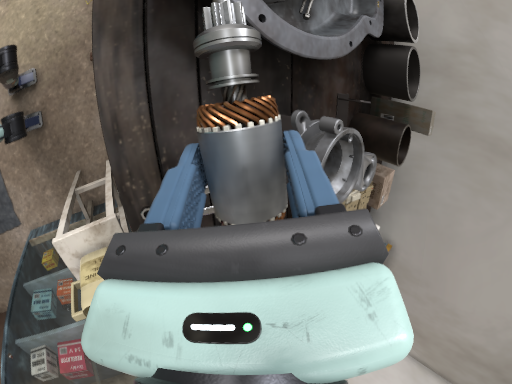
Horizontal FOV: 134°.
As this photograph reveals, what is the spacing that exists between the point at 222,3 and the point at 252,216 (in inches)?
5.38

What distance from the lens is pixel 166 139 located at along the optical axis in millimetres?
213

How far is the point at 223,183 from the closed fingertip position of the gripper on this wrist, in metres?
0.031

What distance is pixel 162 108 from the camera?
198mm

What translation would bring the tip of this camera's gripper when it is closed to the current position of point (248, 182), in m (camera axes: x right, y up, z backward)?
(0.004, -0.021, 0.023)

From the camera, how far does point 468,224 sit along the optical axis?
0.396 metres

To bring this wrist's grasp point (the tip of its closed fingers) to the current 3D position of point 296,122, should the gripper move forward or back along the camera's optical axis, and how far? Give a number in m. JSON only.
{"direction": "forward", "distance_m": 0.051}

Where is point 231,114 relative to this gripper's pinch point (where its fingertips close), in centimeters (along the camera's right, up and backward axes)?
(-0.4, 1.5, 3.9)

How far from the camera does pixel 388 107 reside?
1.310 feet

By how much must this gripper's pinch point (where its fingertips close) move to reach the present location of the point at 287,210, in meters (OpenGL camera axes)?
(0.065, -0.060, -0.235)

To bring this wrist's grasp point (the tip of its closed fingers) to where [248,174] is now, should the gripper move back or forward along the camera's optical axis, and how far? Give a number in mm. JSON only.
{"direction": "back", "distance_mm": 25}

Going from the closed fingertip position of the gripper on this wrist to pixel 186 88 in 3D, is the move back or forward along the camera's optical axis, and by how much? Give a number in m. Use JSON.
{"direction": "forward", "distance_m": 0.053}

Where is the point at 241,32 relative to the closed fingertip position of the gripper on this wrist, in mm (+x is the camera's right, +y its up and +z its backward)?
(1, 61, 52)

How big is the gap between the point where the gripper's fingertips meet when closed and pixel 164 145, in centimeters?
11.1

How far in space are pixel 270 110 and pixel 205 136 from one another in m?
0.041

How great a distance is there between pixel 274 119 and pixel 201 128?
0.144ft

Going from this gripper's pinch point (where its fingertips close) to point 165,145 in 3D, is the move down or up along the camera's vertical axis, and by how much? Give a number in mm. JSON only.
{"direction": "up", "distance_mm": 23}

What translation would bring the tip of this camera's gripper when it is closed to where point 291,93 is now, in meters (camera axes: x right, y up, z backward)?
(0.060, 0.115, -0.140)

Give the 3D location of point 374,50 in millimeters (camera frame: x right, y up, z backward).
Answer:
(242, 289, -336)

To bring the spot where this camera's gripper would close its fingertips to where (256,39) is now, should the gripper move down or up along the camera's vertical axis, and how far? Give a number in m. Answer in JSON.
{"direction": "up", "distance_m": 0.062}
